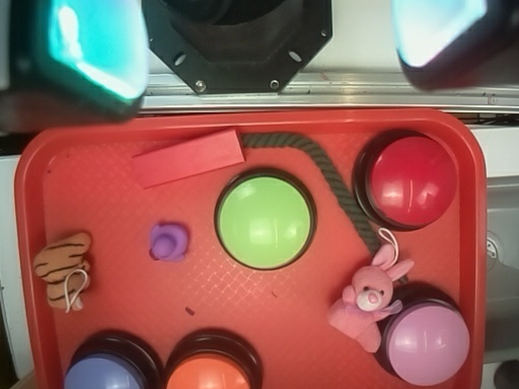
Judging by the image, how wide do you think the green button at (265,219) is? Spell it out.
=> eight centimetres
